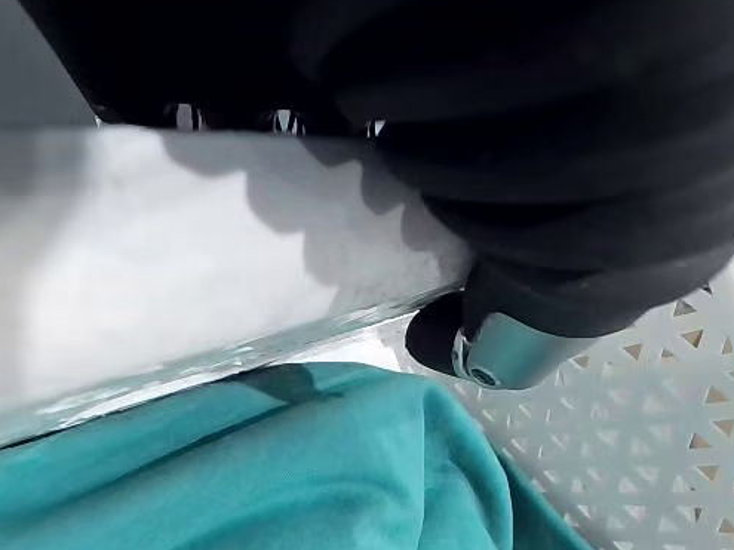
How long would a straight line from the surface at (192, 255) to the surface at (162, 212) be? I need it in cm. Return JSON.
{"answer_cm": 0.8}

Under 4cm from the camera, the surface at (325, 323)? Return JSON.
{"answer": false}

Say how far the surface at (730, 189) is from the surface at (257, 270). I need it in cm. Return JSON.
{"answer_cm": 7.1}

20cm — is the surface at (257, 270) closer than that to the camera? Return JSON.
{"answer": true}

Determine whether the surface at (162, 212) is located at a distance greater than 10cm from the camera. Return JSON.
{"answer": false}

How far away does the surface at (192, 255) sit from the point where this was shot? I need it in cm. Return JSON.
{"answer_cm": 6.8}

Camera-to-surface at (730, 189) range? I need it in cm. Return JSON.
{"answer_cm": 6.7}

